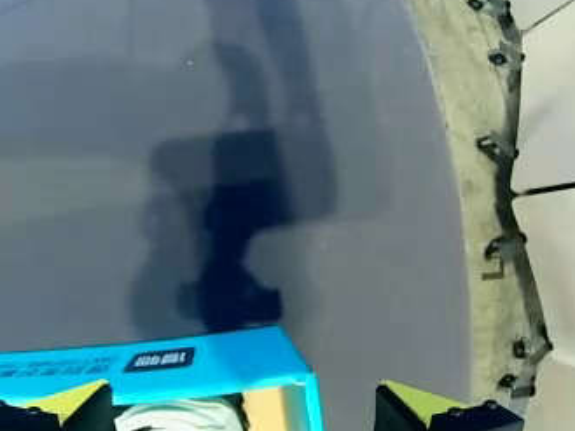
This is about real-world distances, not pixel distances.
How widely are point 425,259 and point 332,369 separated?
0.520 feet

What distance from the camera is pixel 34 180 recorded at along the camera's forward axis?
1.076 ft

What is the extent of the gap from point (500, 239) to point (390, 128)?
46.33 inches

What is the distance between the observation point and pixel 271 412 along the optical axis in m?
0.346

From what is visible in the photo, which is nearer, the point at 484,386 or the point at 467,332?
the point at 467,332

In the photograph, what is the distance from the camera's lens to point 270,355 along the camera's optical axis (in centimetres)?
26.5

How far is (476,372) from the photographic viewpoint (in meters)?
1.263

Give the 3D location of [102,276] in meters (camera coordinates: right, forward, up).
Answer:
(-0.185, 0.334, -0.059)

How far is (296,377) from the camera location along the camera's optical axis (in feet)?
0.717

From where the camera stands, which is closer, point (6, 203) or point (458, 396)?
point (6, 203)

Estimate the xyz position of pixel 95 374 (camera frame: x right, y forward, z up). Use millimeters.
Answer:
(-149, 241, -123)

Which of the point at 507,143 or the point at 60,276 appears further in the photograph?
the point at 507,143

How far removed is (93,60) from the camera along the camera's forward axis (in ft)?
1.147

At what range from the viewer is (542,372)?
3.872 ft

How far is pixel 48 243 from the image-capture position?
1.069ft

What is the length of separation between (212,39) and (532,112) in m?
1.340

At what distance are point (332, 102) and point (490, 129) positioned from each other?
1.267 m

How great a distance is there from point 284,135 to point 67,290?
278 millimetres

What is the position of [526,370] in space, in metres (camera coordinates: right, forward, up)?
(1.069, 1.261, -0.637)

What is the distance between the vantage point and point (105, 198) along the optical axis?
1.119 ft

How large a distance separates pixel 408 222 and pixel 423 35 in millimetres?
1285

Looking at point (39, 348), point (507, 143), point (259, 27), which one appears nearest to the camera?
point (39, 348)

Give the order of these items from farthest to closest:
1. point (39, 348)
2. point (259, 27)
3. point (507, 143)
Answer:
point (507, 143) > point (259, 27) > point (39, 348)
